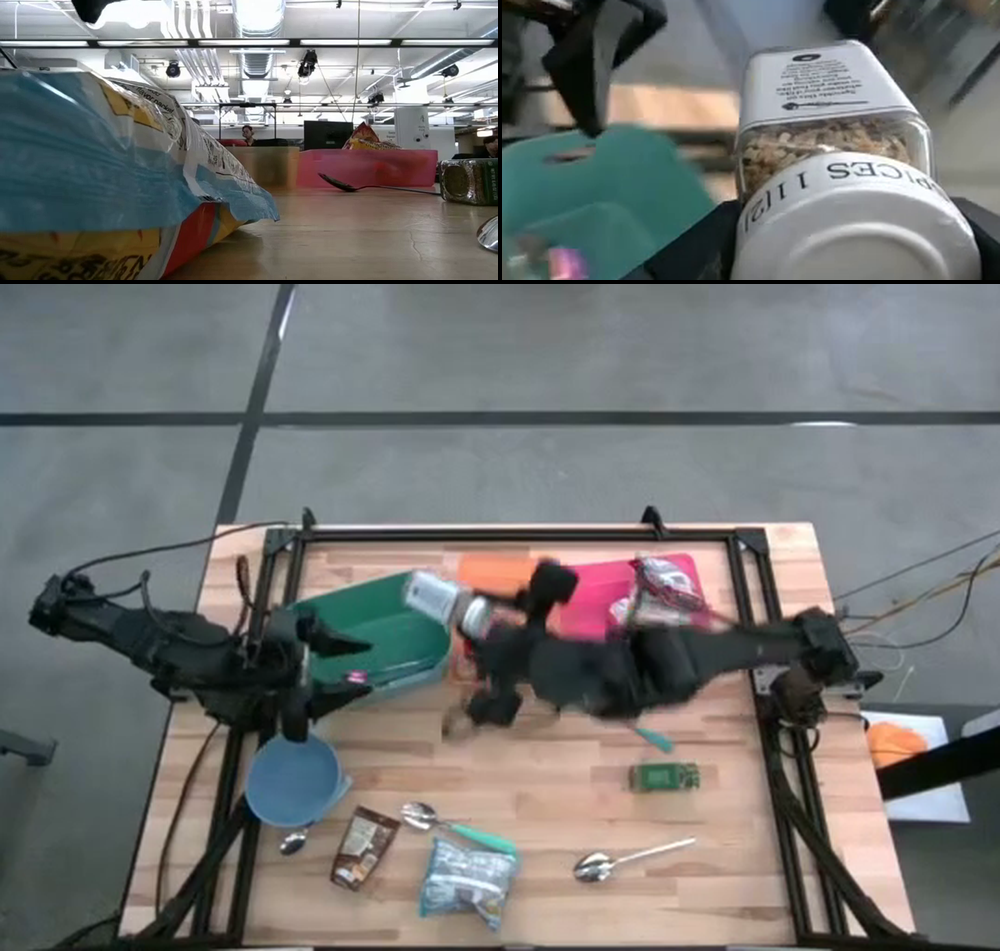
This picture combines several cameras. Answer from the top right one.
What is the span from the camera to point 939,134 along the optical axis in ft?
10.67

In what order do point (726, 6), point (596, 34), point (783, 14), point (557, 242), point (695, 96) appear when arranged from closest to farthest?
point (596, 34) < point (557, 242) < point (695, 96) < point (726, 6) < point (783, 14)

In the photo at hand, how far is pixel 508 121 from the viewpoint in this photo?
514 millimetres

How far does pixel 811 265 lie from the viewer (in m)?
0.08

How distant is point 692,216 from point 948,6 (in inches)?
126.95

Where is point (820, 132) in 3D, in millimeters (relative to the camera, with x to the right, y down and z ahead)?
(15, -1, 104)

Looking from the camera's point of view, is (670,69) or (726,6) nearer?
(670,69)

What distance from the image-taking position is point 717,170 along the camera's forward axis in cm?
73.4

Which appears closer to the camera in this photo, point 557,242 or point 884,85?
point 884,85

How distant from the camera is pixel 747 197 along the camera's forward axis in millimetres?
103

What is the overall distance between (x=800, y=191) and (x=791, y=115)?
0.097 ft

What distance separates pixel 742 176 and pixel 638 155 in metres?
0.48

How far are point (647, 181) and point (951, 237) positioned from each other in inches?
20.47

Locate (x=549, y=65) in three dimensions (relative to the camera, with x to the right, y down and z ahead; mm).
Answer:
(-109, -40, 281)

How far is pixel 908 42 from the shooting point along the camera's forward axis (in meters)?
3.47

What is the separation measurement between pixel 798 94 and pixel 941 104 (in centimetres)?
381.6

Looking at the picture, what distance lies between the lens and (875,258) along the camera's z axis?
81 mm

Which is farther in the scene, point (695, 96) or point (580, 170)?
point (695, 96)

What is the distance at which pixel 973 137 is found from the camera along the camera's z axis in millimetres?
3465

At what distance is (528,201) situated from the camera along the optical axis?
0.52 m

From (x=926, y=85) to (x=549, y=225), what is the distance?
3405mm

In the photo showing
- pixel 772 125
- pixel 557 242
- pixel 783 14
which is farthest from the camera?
pixel 783 14

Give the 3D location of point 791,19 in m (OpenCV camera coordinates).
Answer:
(0.299, -0.854, 3.473)
